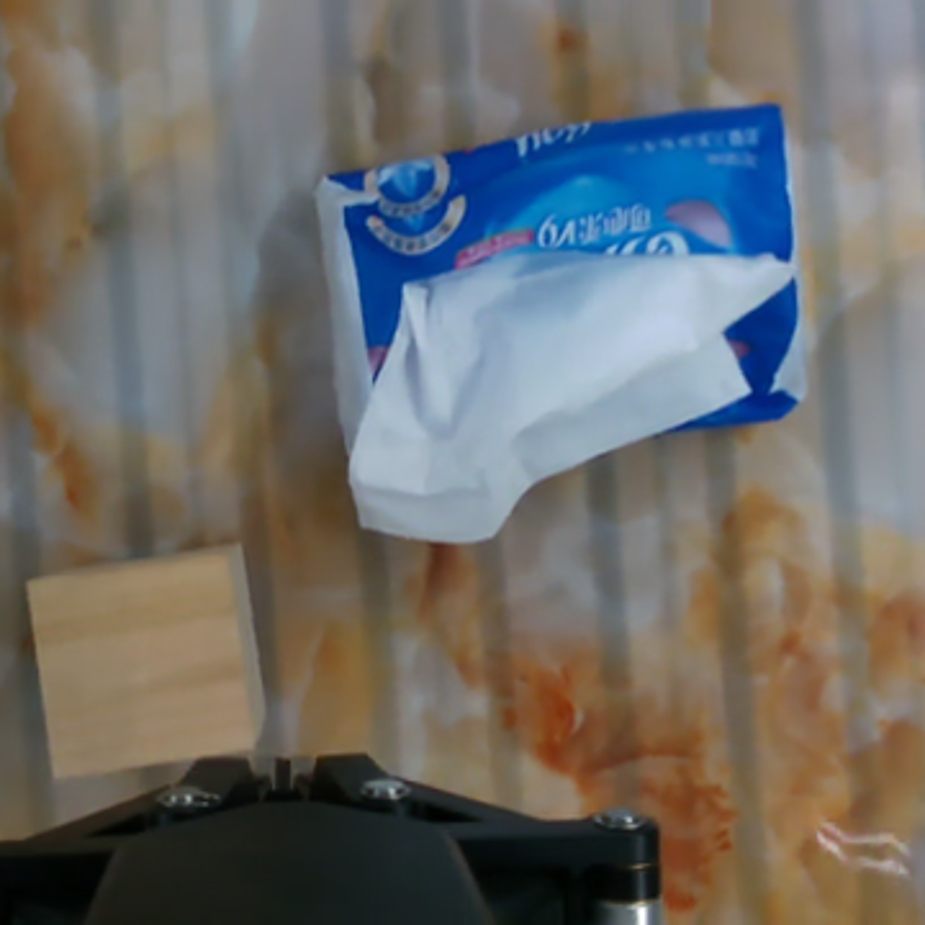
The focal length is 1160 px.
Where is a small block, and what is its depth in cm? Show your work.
Pixel: (142, 625)
Endpoints: (39, 678), (252, 646)
Size in pixels = √((252 − 39)² + (678 − 646)²) = 215 px
True size ≈ 6.4 cm
Distance = focal length × true size ÷ size in pixels = 1160 × 6.4 ÷ 215 = 34.5 cm
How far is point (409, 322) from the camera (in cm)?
35.5
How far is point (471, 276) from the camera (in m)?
0.35
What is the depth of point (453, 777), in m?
0.40
